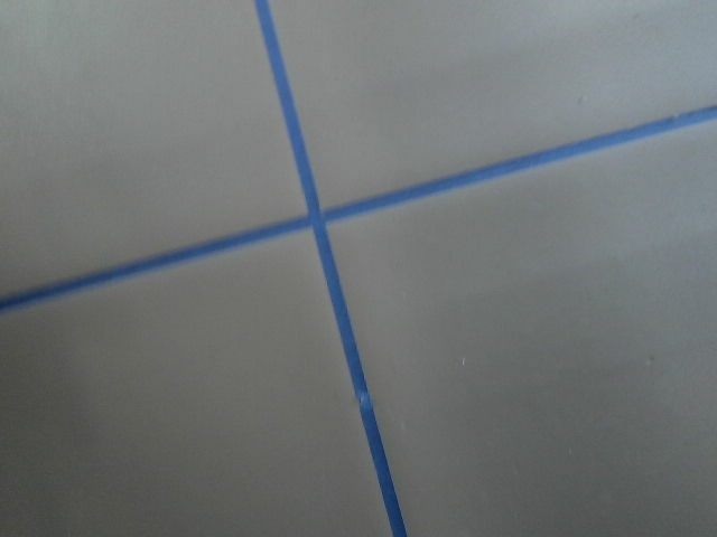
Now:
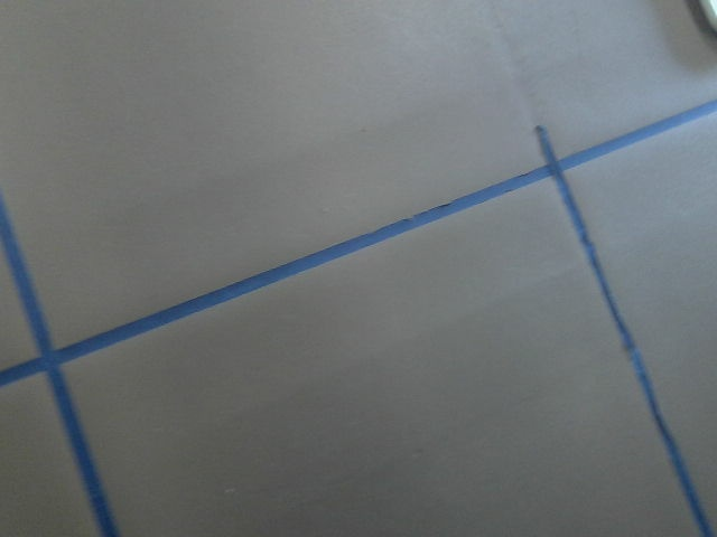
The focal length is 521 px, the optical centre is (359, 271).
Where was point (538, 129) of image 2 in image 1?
out of view
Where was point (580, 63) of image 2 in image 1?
out of view
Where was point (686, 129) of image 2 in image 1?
out of view
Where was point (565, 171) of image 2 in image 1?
out of view
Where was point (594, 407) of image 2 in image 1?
out of view
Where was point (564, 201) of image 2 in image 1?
out of view
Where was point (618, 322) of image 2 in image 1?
out of view
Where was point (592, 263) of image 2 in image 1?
out of view
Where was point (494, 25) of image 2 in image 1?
out of view
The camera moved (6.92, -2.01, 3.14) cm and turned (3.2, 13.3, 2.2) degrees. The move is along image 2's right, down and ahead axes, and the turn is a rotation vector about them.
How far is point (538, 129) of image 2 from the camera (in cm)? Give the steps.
In image 1: out of view, so can't triangulate
Depth ~ 43.3 cm
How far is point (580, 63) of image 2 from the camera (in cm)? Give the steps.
In image 1: out of view, so can't triangulate
Depth ~ 44.9 cm
